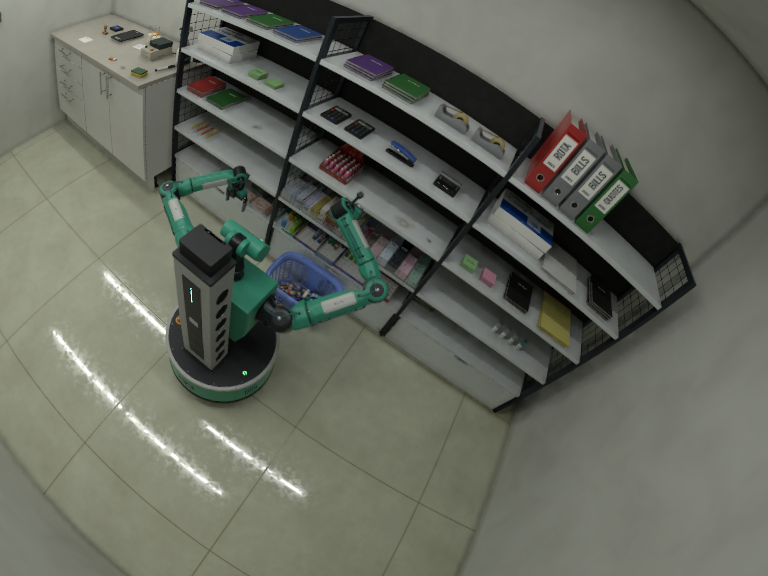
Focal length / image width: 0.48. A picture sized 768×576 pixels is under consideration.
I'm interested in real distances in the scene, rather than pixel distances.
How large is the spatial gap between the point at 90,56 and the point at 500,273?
2.921 m

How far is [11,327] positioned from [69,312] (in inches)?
16.34

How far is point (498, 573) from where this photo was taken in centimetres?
137.8

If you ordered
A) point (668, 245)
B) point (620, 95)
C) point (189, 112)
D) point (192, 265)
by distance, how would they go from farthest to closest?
point (189, 112) > point (668, 245) > point (620, 95) > point (192, 265)

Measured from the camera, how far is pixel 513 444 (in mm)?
2148

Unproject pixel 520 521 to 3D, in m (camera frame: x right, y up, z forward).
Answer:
(0.699, -1.195, 1.553)

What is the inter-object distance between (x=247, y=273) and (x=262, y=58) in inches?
52.40

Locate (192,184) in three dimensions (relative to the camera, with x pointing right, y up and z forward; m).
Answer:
(-0.932, 0.504, 1.596)

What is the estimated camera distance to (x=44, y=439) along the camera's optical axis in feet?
3.866

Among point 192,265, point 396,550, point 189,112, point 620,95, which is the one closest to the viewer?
point 192,265

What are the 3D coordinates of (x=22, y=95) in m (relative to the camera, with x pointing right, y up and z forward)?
(-2.900, 1.544, 1.661)

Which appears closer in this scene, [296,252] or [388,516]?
[388,516]

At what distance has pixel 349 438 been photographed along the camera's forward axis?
189.9 cm

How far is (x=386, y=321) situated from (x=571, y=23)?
74.30 inches

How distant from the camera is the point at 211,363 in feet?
4.843

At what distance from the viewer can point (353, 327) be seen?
2324mm

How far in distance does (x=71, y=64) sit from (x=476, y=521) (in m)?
4.201

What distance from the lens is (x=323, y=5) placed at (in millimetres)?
1473

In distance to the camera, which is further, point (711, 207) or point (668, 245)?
point (668, 245)

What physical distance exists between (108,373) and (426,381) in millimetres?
1880

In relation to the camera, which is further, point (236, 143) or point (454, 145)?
point (236, 143)

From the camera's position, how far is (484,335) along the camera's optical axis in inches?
78.45

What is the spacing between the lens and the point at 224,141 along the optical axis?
207.7 cm
